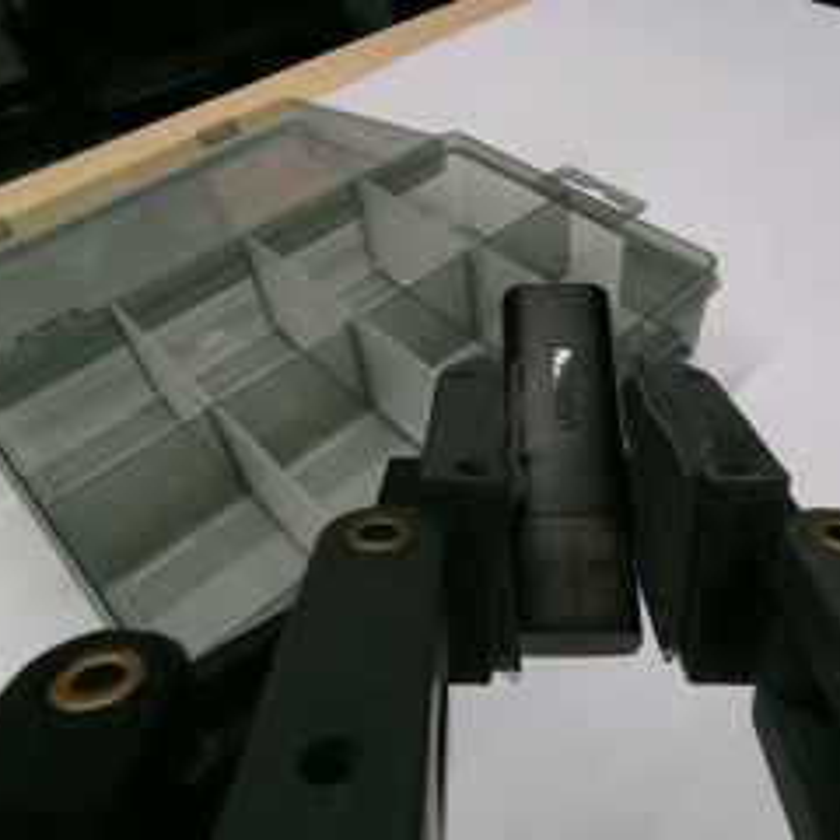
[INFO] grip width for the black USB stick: 0.5 in
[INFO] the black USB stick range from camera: 3.7 in
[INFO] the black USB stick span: 2.1 in
